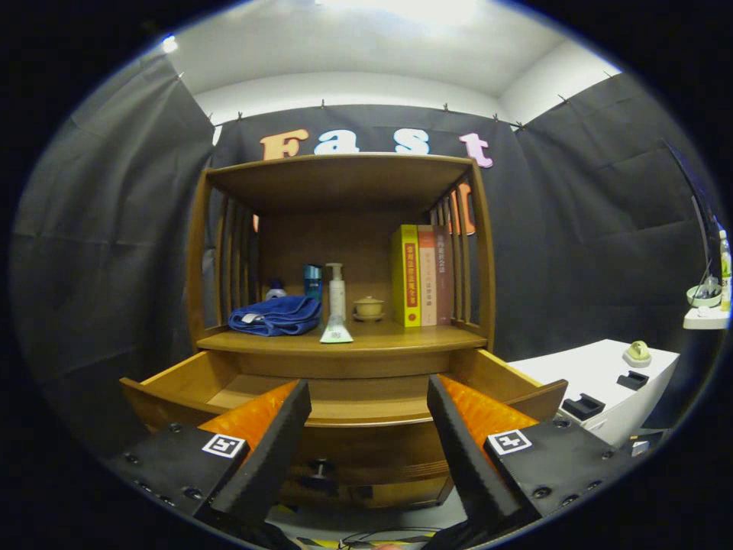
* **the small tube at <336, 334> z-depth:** 45 cm
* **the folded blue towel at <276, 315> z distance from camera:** 49 cm
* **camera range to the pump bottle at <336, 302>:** 69 cm
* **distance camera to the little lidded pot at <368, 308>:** 66 cm
